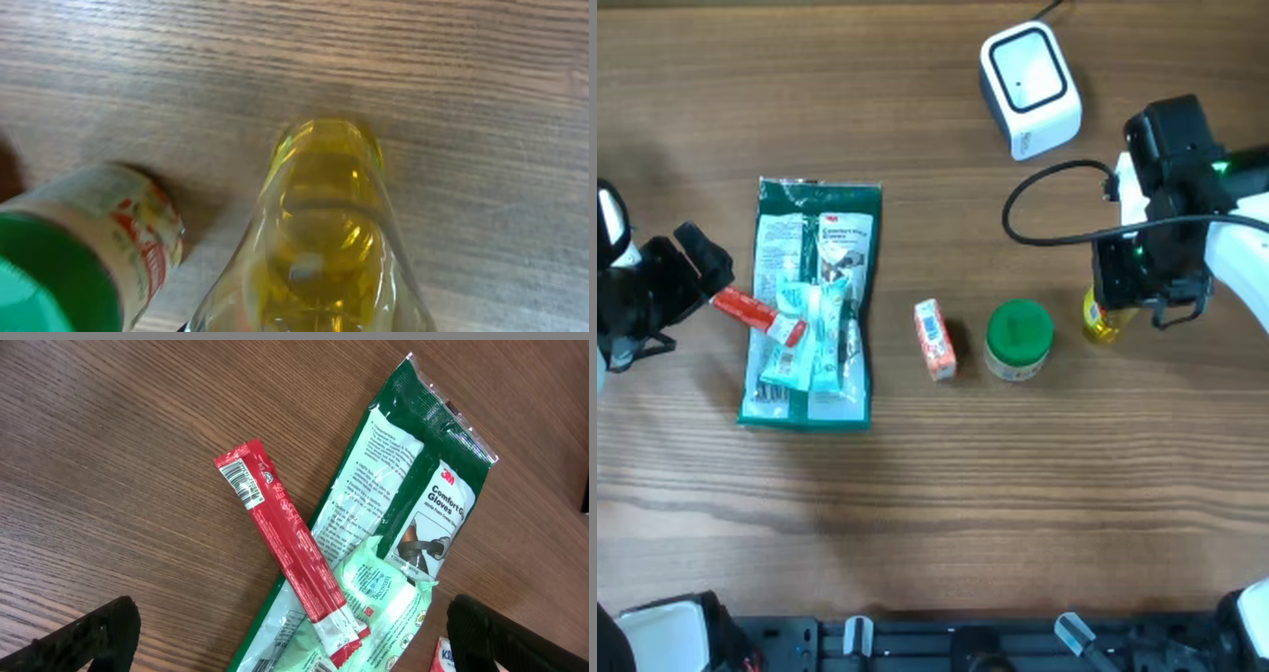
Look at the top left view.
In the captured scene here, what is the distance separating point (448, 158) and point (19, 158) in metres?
0.20

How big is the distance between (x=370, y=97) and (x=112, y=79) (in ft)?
0.36

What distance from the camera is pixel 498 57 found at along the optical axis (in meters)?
0.16

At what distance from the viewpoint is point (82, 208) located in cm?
15.1

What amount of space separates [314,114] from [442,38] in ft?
0.19

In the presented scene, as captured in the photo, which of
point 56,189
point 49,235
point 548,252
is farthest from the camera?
point 548,252

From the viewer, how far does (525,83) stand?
164mm

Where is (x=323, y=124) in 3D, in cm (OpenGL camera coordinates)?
(1.2, 1.7, -17.8)

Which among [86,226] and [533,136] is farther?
[533,136]

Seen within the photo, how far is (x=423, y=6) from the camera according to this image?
16.2 centimetres

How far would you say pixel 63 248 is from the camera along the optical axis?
13.2 cm

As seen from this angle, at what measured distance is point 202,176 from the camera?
0.19 m

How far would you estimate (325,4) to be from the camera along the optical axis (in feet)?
0.55

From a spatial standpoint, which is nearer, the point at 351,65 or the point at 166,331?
the point at 351,65

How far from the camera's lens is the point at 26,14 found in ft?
0.60

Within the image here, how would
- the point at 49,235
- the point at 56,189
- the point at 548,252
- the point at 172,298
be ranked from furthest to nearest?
the point at 172,298
the point at 548,252
the point at 56,189
the point at 49,235

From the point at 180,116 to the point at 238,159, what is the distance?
0.102 feet

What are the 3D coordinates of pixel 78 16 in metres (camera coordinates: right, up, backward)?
(-0.090, 0.062, -0.181)

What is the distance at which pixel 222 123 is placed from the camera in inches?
7.29

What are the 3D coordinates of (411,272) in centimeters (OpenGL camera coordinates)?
(5.3, -4.9, -19.2)

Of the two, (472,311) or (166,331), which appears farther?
(166,331)

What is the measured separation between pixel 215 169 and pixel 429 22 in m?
0.11
